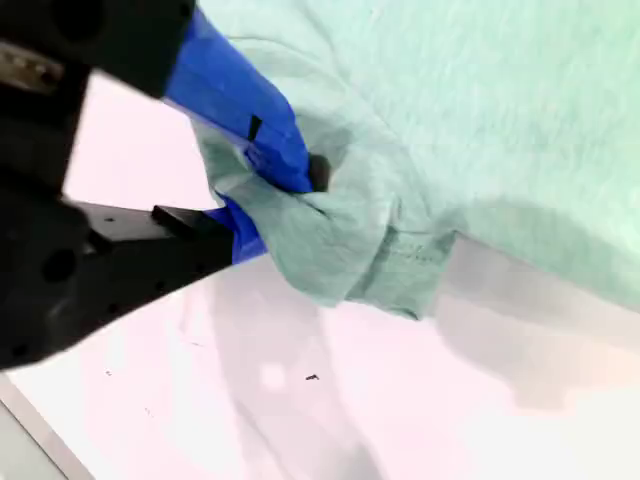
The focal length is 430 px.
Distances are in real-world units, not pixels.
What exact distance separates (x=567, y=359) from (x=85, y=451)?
0.726 feet

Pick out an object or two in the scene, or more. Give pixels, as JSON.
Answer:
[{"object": "tshirt", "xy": [500, 120]}]

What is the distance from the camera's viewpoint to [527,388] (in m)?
0.10

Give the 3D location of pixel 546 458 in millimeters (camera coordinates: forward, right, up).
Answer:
(100, 46, -56)

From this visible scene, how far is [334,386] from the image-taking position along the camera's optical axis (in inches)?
5.08

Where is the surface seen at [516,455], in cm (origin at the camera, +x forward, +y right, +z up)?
(10.3, 4.1, -5.8)

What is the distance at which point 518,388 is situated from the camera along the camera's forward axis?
102 millimetres

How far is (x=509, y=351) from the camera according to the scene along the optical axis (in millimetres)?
102

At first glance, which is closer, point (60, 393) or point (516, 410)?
point (516, 410)

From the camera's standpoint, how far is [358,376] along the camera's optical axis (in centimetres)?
12.4

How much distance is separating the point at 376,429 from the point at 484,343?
0.144 feet

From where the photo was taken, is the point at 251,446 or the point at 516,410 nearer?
the point at 516,410

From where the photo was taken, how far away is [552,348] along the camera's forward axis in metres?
0.10

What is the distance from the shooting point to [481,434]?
10.7 centimetres

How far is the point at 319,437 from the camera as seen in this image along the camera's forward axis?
5.23 inches

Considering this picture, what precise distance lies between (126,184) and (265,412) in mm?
116

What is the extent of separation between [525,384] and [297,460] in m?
0.08

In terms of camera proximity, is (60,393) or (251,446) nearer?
(251,446)
